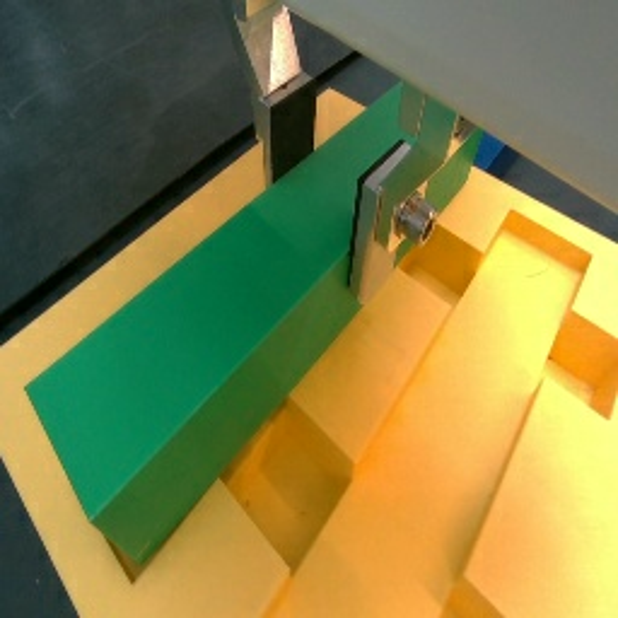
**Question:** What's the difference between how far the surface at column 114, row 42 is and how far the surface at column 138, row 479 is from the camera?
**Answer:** 17.1 centimeters

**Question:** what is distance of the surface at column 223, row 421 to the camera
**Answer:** 11.0 centimeters

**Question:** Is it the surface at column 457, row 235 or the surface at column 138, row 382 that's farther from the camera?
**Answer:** The surface at column 457, row 235

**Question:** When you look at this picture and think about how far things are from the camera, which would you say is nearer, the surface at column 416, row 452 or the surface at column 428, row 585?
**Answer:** The surface at column 428, row 585

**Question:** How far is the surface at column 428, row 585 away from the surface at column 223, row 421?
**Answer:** 7.6 centimeters

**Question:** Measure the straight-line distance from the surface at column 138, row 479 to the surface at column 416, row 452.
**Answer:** 9.6 centimeters

